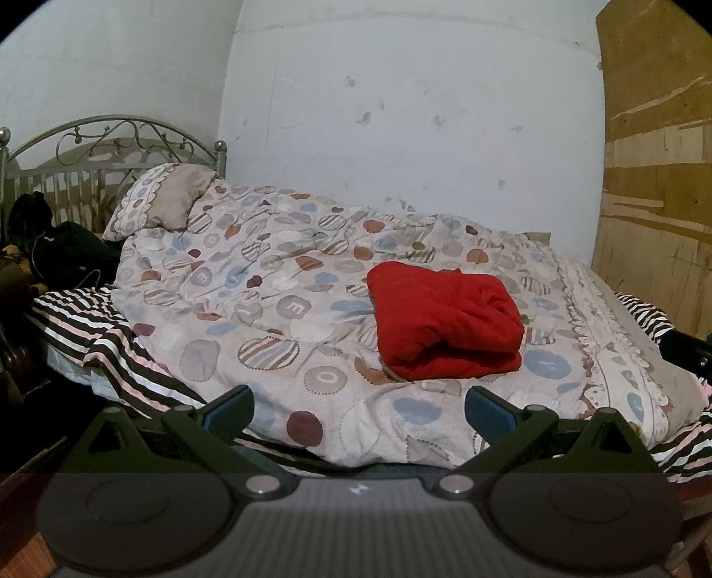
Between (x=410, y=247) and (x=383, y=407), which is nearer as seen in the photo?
(x=383, y=407)

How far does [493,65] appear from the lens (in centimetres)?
136.3

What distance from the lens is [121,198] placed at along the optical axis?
1.20 m

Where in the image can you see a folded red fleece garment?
(445, 320)

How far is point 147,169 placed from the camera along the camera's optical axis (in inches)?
51.89

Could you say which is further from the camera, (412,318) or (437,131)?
(437,131)

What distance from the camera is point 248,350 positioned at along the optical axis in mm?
417

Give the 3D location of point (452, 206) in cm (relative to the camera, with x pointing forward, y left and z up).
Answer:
(169.0, -50.2, 55.0)

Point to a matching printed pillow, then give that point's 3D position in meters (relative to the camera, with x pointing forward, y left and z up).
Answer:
(165, 200), at (0.852, 0.605, 0.332)

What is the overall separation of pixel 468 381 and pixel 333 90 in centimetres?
186.9

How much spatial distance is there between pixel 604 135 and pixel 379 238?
1.64 m

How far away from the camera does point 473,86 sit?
1.44 metres

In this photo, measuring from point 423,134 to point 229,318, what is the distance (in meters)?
1.56

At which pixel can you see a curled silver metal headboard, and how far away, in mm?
(120, 134), 1077 mm

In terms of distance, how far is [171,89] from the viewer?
129.2 cm

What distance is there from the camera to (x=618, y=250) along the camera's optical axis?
1240mm

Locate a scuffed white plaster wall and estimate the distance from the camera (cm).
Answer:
[401, 111], 158.6 cm

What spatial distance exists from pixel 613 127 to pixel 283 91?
1.95 meters

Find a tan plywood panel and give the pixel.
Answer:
(659, 156)

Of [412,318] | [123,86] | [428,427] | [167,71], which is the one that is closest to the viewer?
[428,427]

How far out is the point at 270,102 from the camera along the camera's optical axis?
1722mm

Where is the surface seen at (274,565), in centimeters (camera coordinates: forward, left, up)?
(3.6, 1.3, -3.8)
